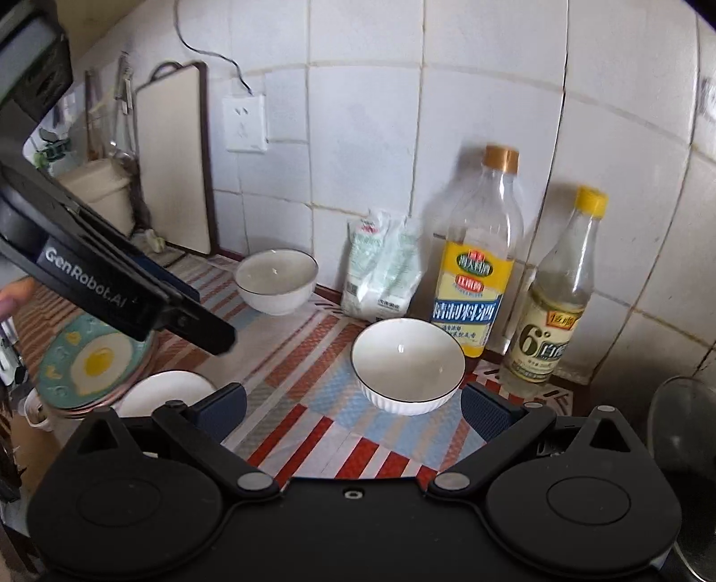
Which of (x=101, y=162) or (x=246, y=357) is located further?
(x=101, y=162)

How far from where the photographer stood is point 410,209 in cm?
38.9

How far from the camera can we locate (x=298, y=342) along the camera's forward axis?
42.7cm

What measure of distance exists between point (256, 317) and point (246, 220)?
0.642 feet

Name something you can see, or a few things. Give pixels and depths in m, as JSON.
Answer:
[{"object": "plate", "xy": [90, 361], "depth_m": 0.348}, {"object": "bag", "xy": [383, 271], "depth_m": 0.416}, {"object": "table", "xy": [313, 443], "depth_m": 0.313}, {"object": "white bowl", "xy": [407, 365], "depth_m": 0.368}]

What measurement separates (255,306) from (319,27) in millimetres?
377

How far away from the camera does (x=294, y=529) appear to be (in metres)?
0.04

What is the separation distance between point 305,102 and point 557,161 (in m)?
0.31

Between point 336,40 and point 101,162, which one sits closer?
point 336,40

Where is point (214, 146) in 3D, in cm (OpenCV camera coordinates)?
(-23.6, -28.0, 48.5)

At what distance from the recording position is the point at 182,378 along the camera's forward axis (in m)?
0.31

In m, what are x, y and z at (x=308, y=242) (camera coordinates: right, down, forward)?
(-0.068, -0.104, 0.503)

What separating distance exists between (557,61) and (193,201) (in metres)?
0.59

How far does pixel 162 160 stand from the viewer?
1.745 feet

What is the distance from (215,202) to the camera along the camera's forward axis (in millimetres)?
565

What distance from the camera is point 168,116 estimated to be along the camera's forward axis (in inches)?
18.52

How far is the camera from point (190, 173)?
0.50 meters

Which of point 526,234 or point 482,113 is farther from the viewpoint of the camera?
point 526,234
